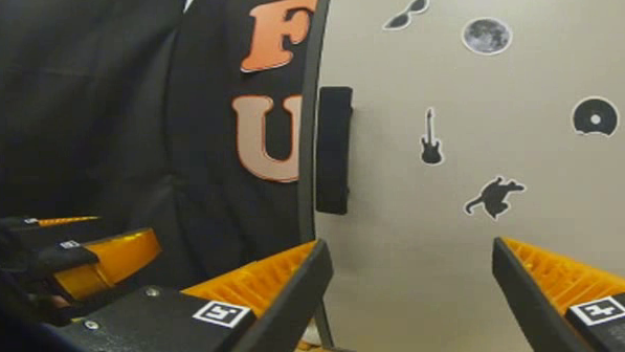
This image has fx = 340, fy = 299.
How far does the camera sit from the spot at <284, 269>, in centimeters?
About 14.3 cm from the camera.
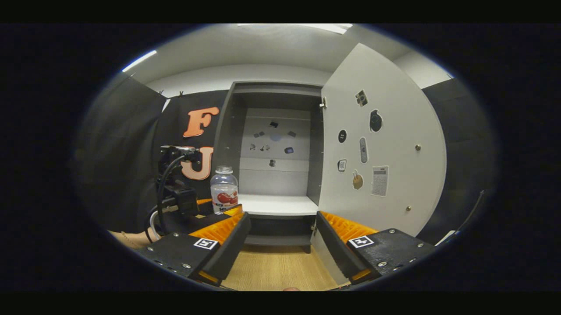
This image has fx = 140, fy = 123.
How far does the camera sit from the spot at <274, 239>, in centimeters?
About 55.4 cm from the camera.
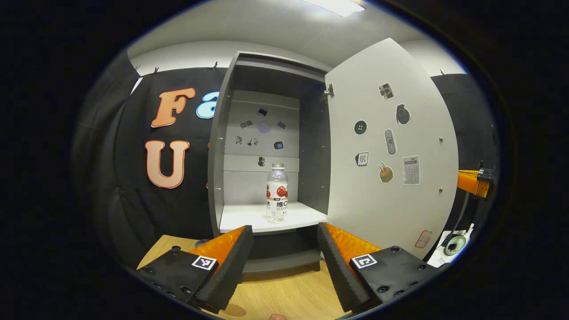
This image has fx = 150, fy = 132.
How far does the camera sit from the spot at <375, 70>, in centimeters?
About 21.3 cm from the camera.
